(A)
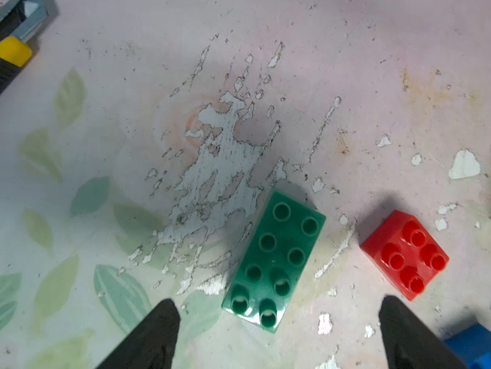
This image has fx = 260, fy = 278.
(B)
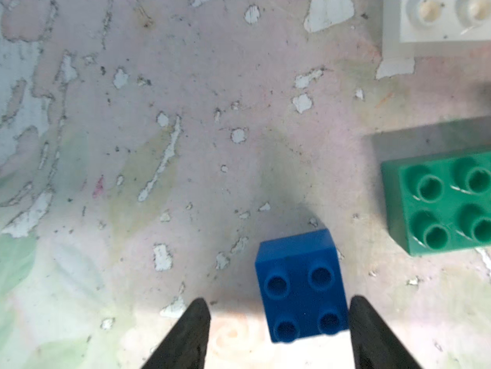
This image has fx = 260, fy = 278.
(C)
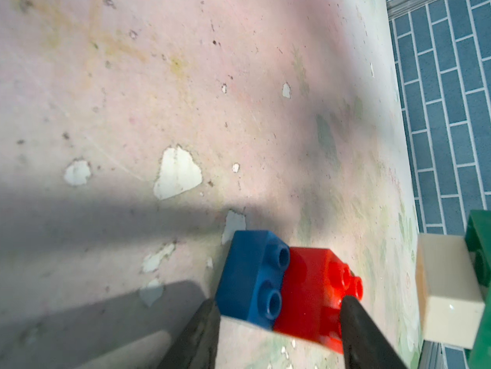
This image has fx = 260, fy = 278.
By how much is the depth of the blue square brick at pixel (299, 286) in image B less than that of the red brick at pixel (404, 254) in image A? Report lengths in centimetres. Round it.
5 cm

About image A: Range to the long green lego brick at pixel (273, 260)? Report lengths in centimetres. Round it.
13 cm

